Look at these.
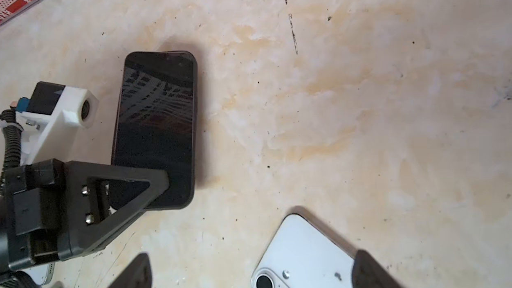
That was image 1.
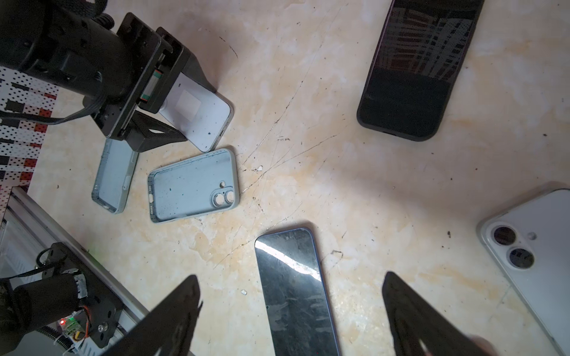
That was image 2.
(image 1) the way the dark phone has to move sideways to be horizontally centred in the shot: right.
